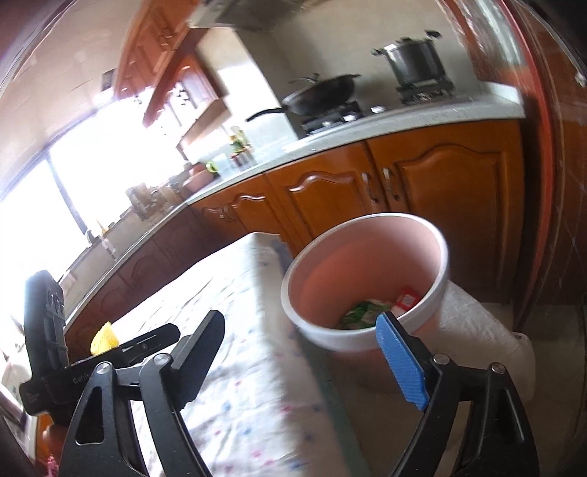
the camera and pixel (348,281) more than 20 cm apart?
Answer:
yes
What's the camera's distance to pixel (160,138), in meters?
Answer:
1.598 m
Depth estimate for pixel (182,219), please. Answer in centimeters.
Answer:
145.9 cm
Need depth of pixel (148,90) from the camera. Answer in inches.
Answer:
41.2 in
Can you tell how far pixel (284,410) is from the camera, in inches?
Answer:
6.5 in
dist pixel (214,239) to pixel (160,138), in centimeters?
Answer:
115.4 cm
